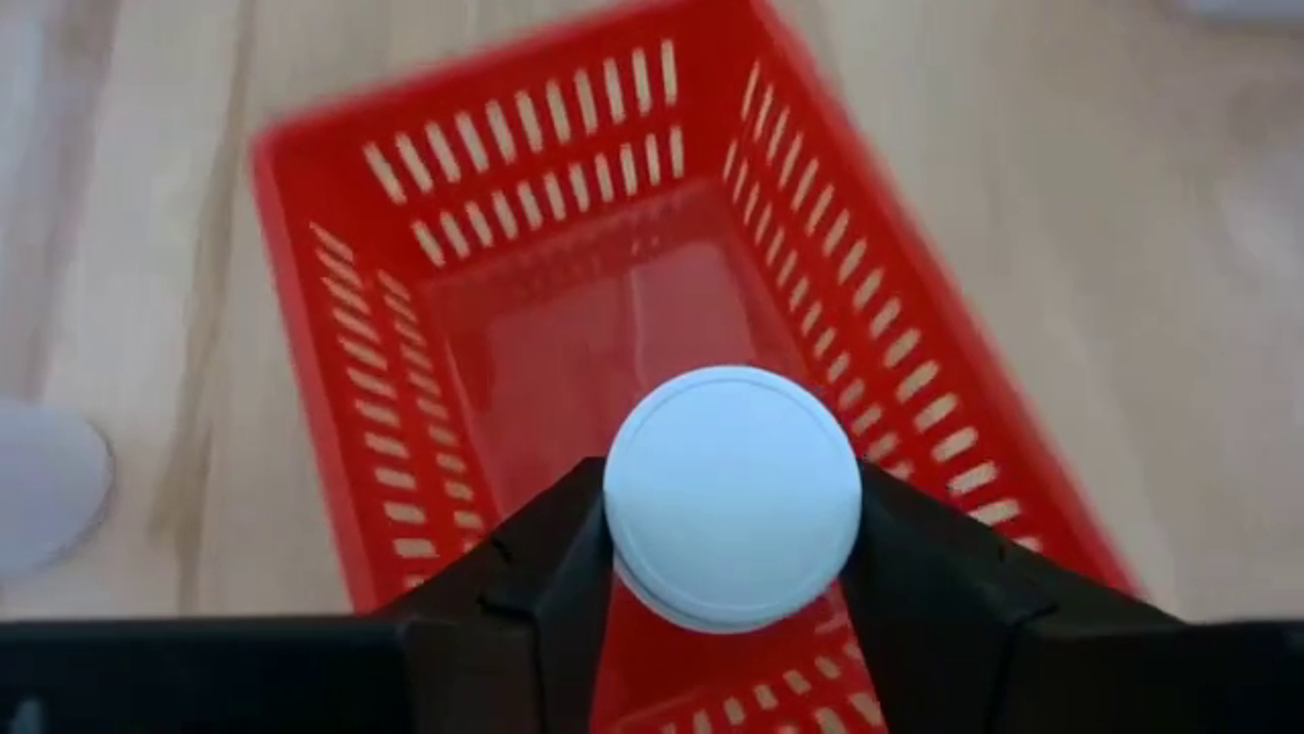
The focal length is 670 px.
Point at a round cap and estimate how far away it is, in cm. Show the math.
Pixel: (730, 482)
Opposite edges: (709, 368), (757, 626)
Span in the image = √((757 - 709)² + (626 - 368)²) = 262 px
Physical span ≈ 3.5 cm
Depth = focal length · physical span / span in the image = 670 · 3.5 / 262 = 9.0 cm
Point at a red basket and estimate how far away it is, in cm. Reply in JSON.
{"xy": [585, 217], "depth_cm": 18.1}
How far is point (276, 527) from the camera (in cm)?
16.2
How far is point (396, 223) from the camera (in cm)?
15.8
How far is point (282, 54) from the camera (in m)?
0.210
